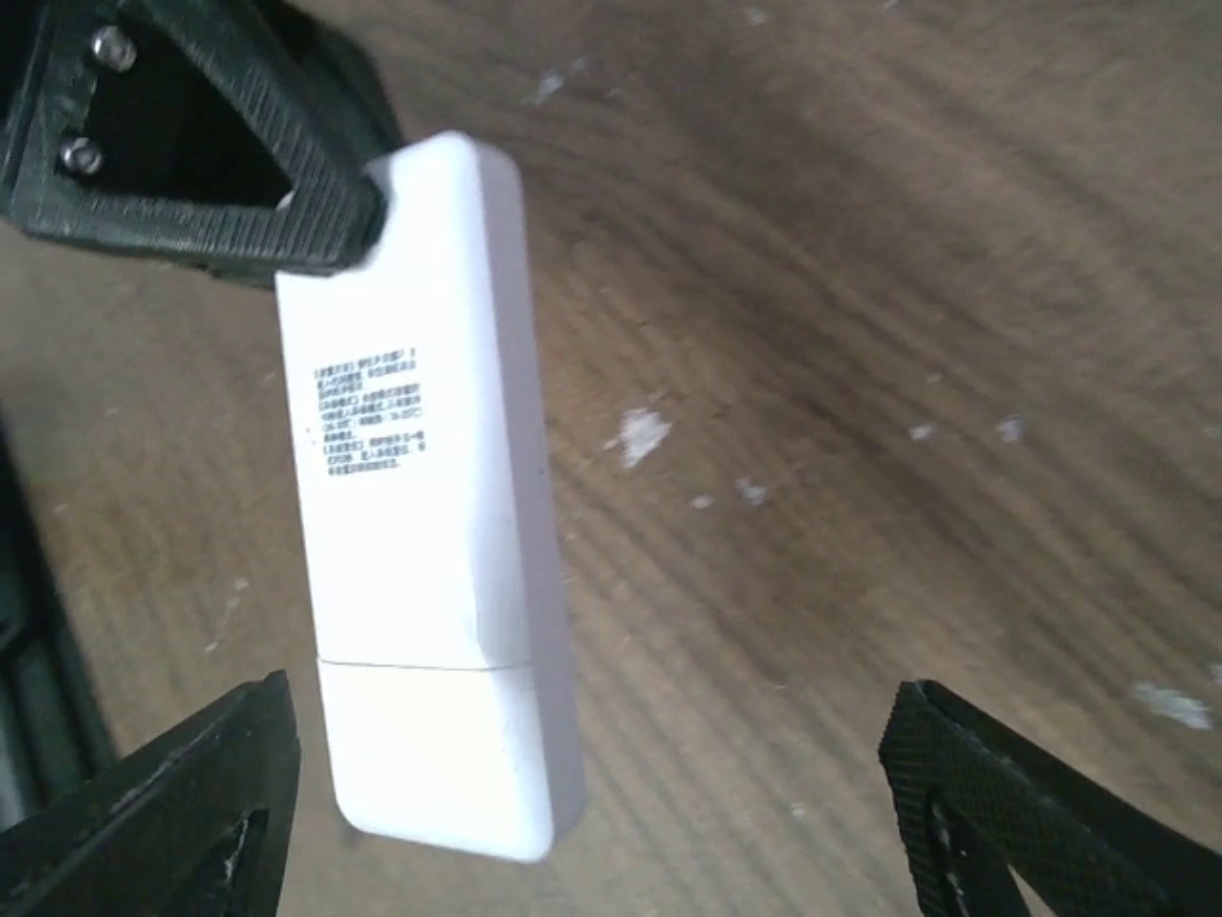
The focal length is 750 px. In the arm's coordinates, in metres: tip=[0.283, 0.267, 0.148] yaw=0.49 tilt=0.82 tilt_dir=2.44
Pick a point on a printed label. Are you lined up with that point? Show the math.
Printed label: pixel (371, 411)
Where the gripper would land, going straight down: (791, 710)
Error right in the image: about -0.051 m
Error up in the image: about 0.053 m
Image right, in the arm's axes = (cos(yaw), sin(yaw)) = (cos(0.49), sin(0.49)) = (0.882, 0.471)
Image up, in the arm's axes = (-sin(yaw), cos(yaw)) = (-0.471, 0.882)
Move = error right * image right + error up * image up = -0.051 * (0.882, 0.471) + 0.053 * (-0.471, 0.882) = (-0.070, 0.023) m
Target = tip + move = (0.283, 0.267) + (-0.070, 0.023) = (0.213, 0.290) m
Distance to move = sqrt((-0.070)^2 + 0.023^2) = 0.074 m
Lined up (within 0.02 m)? 0.074 >= 0.02, so no
